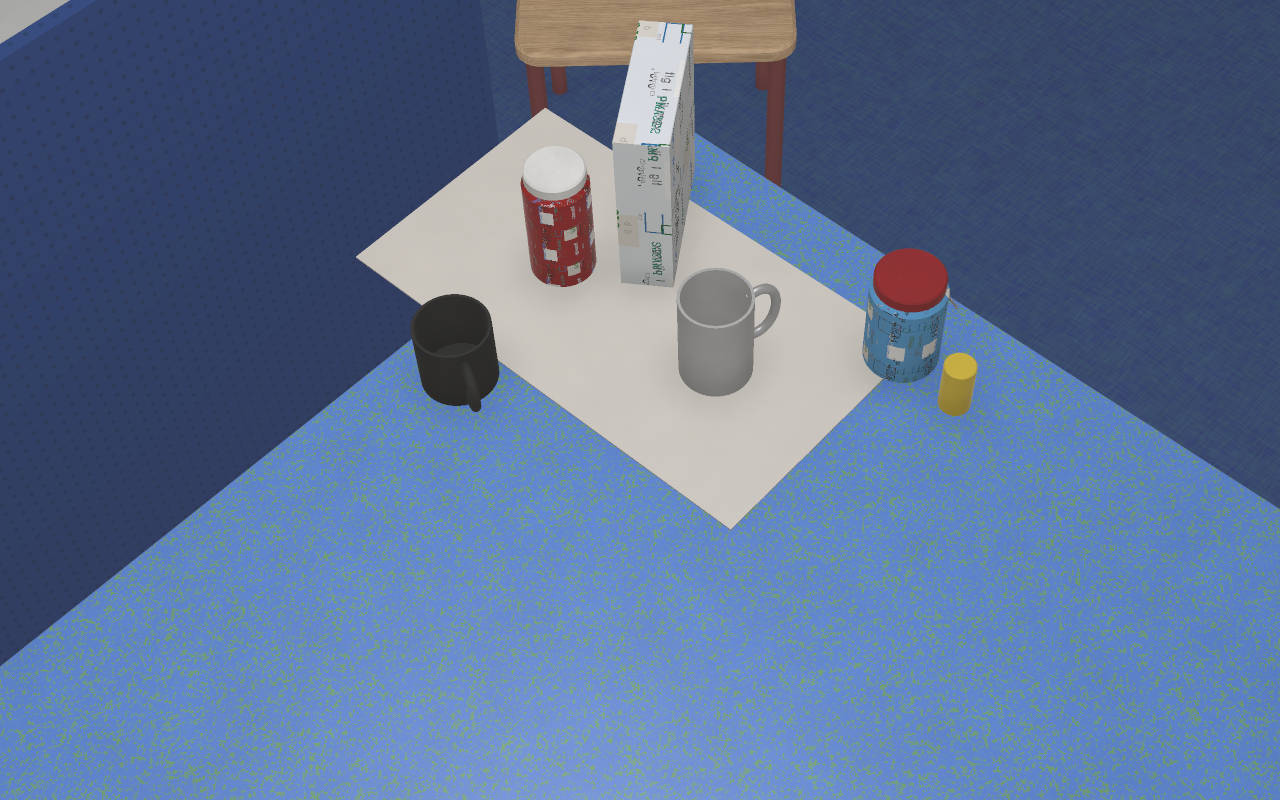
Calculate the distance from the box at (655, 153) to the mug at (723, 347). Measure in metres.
Around 0.20 m.
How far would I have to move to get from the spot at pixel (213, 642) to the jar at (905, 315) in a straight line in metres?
Around 0.72 m.
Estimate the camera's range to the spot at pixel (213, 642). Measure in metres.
Around 1.70 m.
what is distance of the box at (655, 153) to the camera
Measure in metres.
Around 1.77 m.
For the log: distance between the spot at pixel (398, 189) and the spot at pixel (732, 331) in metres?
Around 0.73 m.
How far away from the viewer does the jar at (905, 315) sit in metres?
Around 1.76 m.
